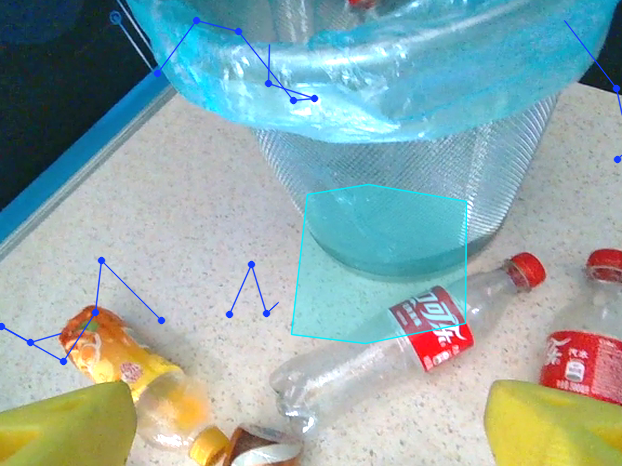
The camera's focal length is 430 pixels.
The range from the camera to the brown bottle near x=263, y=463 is 30.5cm.
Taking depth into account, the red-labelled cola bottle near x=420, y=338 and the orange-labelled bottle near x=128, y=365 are 25.6cm apart.
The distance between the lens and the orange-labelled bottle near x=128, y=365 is 37.3cm.
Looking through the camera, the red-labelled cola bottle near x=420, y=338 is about 32.4cm away.
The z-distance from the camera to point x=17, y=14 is 53.8cm.
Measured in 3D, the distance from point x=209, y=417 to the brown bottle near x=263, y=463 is 9.4cm.
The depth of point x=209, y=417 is 37.9cm.
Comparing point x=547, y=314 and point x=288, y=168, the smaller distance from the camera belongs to point x=288, y=168.
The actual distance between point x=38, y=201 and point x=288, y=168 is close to 53.2cm.
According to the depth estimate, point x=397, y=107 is 17.6cm from the camera.
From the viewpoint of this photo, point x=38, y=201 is 62.9cm away.
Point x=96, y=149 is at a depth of 65.4cm.
